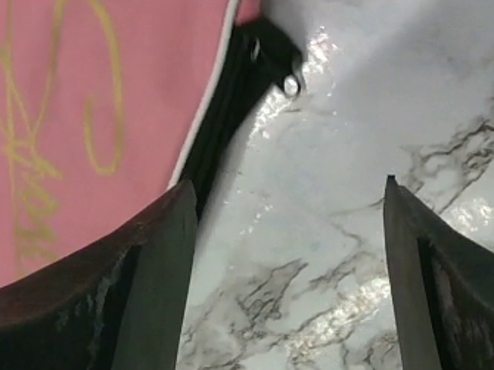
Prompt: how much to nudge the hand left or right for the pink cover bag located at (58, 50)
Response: left by 9.8 centimeters

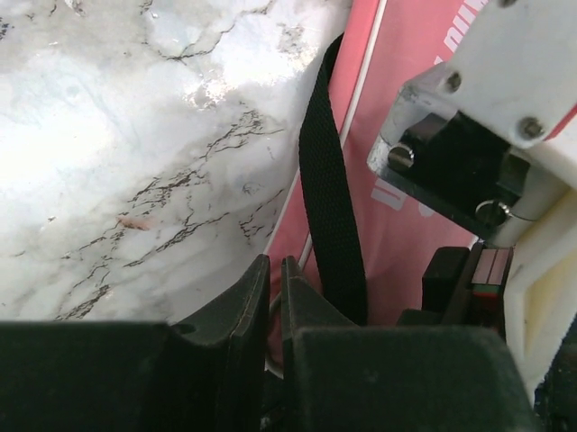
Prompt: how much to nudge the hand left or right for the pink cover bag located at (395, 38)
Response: right by 5.3 centimeters

